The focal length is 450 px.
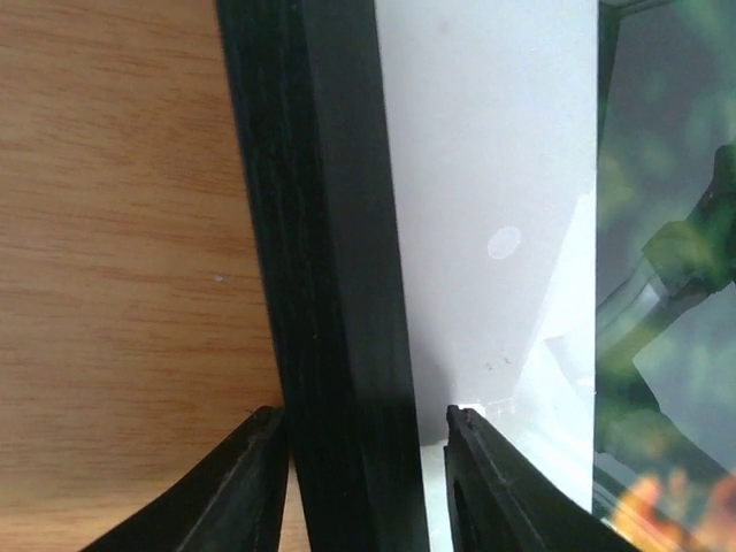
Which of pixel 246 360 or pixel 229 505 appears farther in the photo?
pixel 246 360

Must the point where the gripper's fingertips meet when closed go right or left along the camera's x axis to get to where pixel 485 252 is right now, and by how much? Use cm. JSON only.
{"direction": "right", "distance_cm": 2.5}

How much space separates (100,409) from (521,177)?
0.10 meters

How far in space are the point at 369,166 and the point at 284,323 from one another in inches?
1.23

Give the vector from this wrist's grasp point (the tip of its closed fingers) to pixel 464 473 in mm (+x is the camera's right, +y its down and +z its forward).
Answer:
(17, 3, -14)

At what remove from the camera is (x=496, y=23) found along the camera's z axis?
8.5 cm

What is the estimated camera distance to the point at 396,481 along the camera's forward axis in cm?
9.3

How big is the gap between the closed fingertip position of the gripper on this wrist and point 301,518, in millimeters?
28

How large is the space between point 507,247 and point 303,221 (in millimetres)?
47

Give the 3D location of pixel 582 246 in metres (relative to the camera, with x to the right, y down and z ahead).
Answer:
(0.048, -0.006, 0.099)

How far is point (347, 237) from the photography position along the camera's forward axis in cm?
7.5

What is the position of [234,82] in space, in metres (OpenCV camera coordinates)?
(-0.020, -0.029, 0.067)

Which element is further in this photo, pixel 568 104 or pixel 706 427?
pixel 706 427

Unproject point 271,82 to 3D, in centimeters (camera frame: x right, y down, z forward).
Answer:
(-1.4, -2.8, 6.6)

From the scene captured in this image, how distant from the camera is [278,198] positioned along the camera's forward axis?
7.0 cm

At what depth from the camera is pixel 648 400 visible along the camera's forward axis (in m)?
0.11

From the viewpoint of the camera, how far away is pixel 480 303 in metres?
0.10

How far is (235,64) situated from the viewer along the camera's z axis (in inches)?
2.62

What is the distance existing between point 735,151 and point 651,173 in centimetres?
2.2

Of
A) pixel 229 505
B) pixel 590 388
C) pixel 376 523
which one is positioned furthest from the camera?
pixel 590 388

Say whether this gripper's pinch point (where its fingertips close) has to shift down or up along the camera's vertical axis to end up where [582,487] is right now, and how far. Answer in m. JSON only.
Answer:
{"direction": "down", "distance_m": 0.021}

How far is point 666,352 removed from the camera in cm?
11.0

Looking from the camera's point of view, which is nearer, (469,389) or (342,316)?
(342,316)

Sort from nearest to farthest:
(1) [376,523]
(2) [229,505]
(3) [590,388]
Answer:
(2) [229,505], (1) [376,523], (3) [590,388]

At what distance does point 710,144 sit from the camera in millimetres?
99

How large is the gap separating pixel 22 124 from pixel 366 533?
96mm

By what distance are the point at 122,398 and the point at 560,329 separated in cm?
9.5
